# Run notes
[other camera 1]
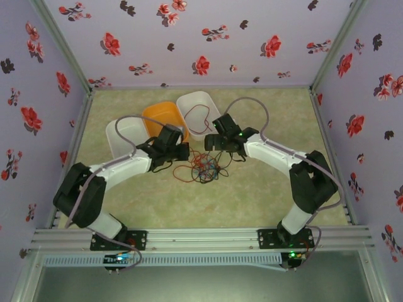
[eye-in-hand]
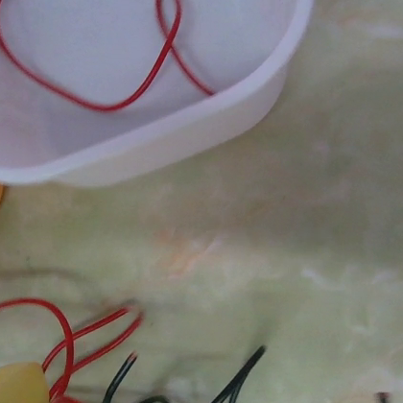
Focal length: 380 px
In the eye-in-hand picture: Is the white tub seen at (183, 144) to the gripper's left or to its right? left
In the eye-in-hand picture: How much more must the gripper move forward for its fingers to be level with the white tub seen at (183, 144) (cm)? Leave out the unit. 9.2
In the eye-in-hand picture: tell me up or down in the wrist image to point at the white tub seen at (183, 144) up
